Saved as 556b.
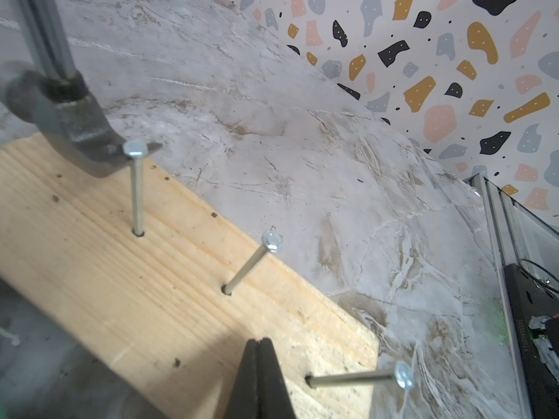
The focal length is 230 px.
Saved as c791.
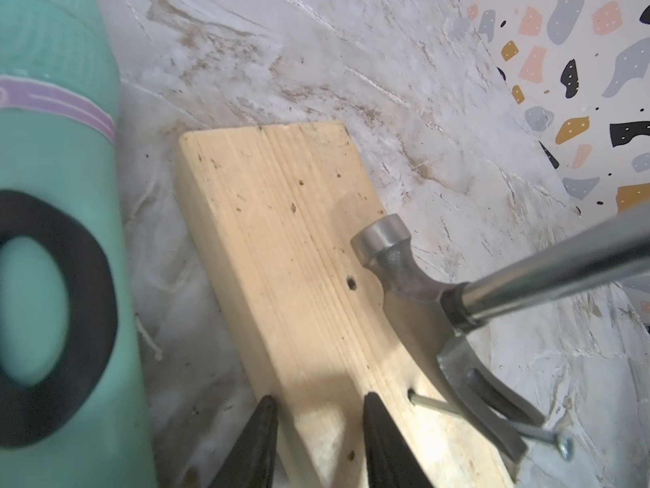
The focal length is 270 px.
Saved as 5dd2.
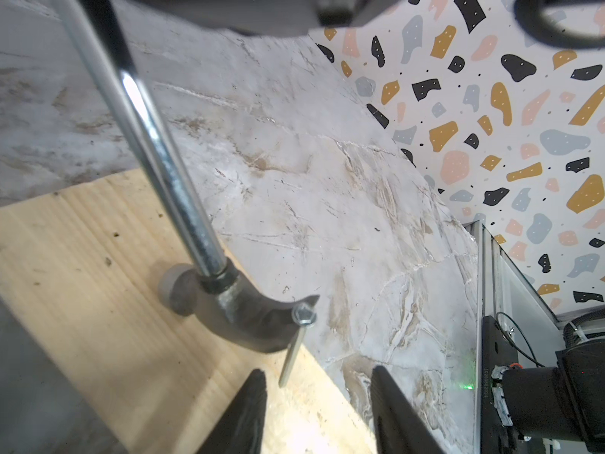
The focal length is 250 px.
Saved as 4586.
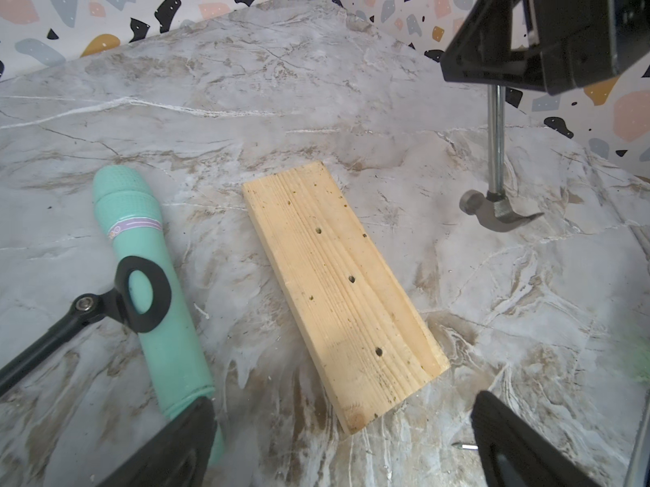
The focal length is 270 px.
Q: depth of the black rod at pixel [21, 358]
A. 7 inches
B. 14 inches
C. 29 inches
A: A
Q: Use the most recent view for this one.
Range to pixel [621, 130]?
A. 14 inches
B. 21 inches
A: A
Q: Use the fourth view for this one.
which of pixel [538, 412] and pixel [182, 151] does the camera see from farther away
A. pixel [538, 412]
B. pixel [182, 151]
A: B
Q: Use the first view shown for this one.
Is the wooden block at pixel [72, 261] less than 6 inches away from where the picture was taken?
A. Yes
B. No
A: A
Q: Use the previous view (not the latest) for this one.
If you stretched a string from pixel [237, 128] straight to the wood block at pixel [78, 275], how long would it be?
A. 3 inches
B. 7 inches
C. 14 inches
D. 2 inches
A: B
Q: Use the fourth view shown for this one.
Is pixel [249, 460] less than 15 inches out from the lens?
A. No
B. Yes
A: B
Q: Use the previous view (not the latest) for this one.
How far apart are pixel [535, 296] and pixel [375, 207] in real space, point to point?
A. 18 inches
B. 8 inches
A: A
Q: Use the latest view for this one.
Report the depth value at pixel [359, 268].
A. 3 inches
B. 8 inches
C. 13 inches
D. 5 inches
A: B
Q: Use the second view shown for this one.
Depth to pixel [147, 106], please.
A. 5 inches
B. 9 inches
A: A
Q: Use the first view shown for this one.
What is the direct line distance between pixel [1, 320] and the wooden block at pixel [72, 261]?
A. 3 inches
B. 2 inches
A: B
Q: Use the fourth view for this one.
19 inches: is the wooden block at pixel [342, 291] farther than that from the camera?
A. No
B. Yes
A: A
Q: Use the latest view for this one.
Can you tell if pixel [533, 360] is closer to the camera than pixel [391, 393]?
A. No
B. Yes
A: A
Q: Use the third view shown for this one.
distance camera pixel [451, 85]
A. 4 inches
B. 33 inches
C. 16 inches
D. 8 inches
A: C
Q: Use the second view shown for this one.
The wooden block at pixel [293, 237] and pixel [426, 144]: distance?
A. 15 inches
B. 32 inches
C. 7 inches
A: C
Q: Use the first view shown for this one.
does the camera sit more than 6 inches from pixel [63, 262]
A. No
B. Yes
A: A
